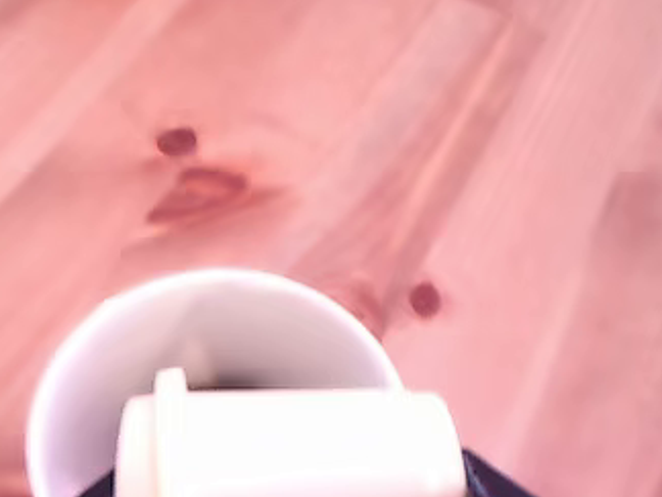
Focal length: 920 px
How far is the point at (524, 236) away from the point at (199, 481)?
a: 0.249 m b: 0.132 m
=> a
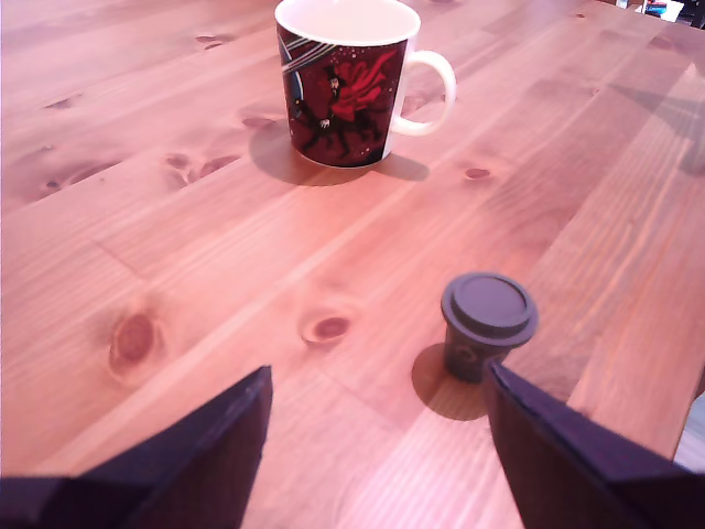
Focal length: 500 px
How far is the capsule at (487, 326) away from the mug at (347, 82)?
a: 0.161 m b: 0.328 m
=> a
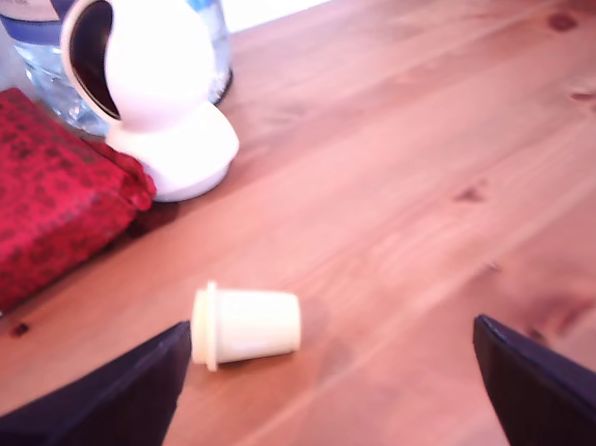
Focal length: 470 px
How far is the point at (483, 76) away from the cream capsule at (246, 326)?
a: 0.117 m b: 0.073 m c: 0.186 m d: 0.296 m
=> d
